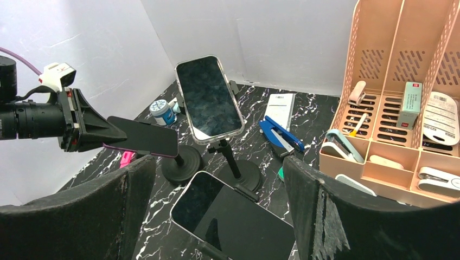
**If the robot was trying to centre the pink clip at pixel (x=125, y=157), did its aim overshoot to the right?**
yes

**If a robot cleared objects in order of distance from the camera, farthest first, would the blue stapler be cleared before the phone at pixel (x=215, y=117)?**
yes

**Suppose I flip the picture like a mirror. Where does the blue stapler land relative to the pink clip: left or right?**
left

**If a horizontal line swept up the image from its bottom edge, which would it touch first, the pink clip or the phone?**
the pink clip

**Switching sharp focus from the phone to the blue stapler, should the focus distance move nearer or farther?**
farther

